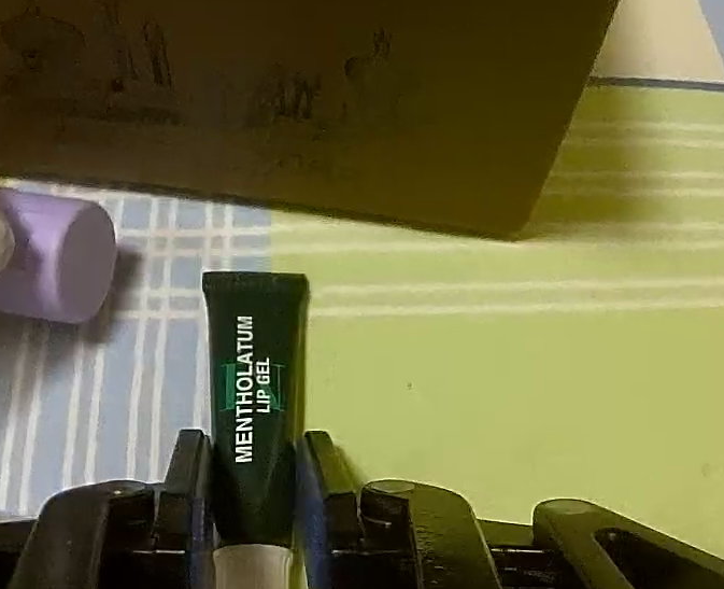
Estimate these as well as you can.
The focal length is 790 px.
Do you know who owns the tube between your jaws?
No, I can't tell from the photo.

Report the depth value at the point at <443, 243>.
20.3cm

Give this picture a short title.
Lip Gel Between Gripper Jaws

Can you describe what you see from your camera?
A dark green tube of Mentholatum lip gel with a pale cap is between two black gripper jaws. Behind it is a large brown, flat-sided object with dark drawings on it, and a light purple rounded object lies at the left. The surface below has a green and blue cloth pattern with white lines.

Give me the range from the camera to the Mentholatum lip gel tube seen at <254, 397>.
15.5cm

